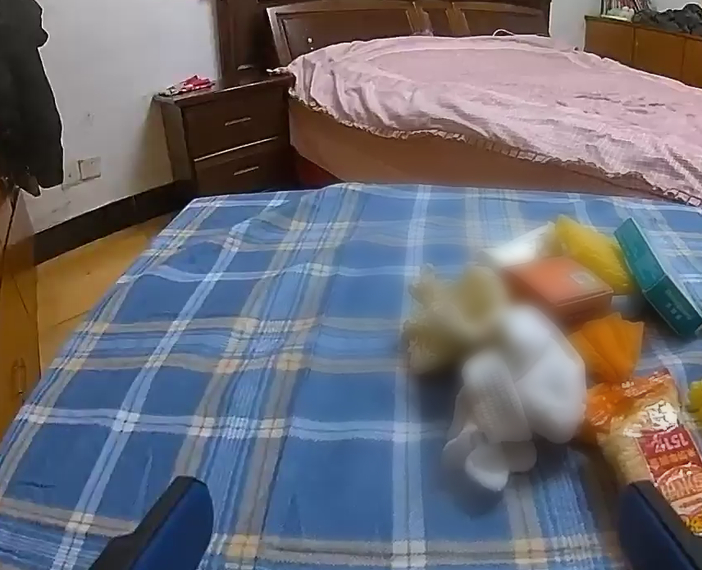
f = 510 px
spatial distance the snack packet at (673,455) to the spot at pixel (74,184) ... 2.1 m
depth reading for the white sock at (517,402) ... 0.2 m
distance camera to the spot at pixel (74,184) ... 1.8 m
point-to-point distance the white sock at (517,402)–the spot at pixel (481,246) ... 0.2 m
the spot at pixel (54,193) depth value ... 1.7 m
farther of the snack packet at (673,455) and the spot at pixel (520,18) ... the spot at pixel (520,18)
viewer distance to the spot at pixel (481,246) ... 0.4 m
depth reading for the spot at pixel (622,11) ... 2.8 m
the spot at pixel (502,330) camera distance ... 0.2 m
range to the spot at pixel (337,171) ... 1.7 m
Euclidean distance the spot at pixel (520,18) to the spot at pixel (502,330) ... 3.0 m
